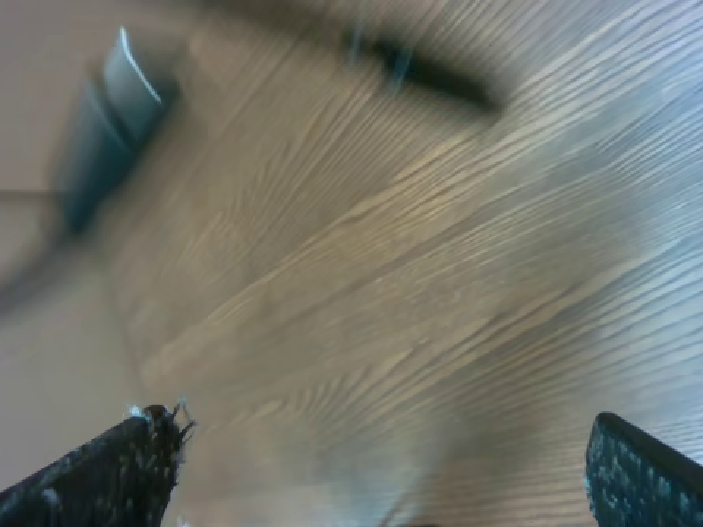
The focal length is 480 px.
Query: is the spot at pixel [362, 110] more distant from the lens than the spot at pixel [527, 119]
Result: Yes
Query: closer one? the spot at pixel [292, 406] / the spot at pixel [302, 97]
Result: spot at pixel [302, 97]
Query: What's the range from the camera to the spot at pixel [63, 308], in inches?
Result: 39.0
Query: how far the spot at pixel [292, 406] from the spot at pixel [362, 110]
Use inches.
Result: 15.6
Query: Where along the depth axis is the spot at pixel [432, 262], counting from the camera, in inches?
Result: 18.2
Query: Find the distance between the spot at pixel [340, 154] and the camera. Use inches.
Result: 20.9
